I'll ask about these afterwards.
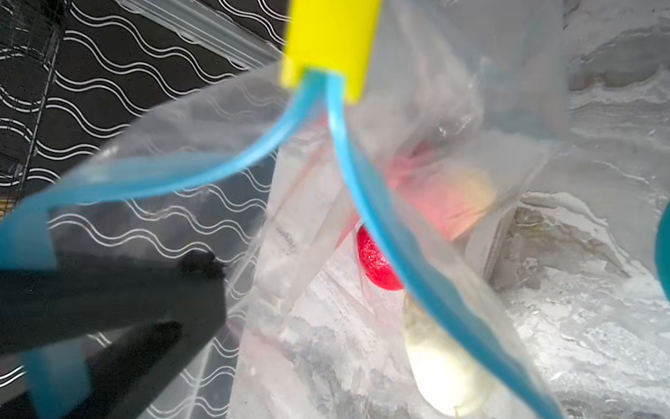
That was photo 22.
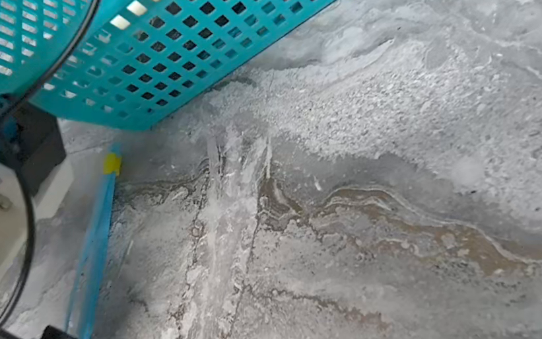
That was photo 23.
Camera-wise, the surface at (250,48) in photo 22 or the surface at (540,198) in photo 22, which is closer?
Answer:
the surface at (540,198) in photo 22
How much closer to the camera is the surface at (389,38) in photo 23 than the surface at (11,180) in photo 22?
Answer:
8.2 in
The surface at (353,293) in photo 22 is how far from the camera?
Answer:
15.6 in
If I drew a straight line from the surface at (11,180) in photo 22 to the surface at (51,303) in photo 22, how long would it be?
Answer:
19.0 in
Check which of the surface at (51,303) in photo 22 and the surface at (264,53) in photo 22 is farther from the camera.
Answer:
the surface at (264,53) in photo 22
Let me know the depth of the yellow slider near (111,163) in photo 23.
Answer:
11.8 in
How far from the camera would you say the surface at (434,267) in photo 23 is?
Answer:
7.3 in
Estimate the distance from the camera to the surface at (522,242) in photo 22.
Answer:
11.0 in
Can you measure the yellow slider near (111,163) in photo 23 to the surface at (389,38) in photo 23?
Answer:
7.6 in
